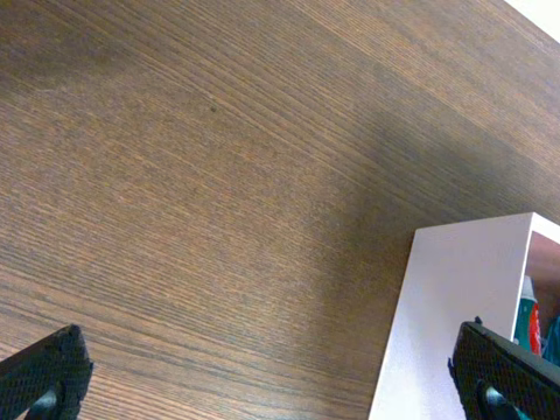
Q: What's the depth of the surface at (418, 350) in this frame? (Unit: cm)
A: ~24.0 cm
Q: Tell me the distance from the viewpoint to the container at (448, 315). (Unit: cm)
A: ~23.0 cm
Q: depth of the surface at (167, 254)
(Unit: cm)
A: ~22.7 cm
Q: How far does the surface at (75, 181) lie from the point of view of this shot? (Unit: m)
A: ~0.216 m
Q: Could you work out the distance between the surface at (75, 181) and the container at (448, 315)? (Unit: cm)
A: ~23.5 cm
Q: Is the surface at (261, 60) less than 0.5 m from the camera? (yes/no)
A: yes
